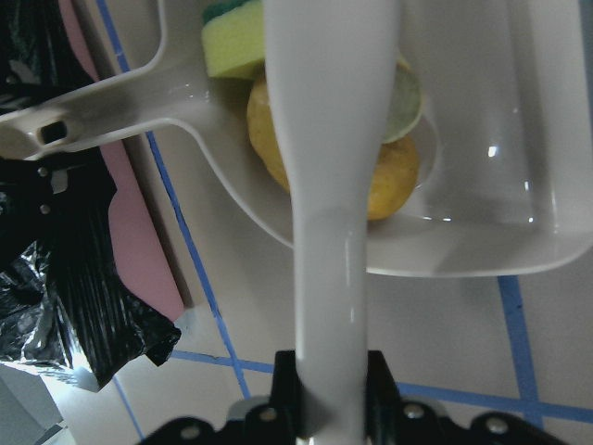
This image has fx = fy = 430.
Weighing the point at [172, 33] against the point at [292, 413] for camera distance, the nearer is the point at [292, 413].
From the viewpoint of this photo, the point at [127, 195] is 328 millimeters away.
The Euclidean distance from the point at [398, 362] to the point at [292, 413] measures 182 millimeters.
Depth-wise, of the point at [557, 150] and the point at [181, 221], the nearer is the point at [557, 150].
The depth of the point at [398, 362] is 284 millimeters.
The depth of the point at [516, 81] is 189 millimeters.
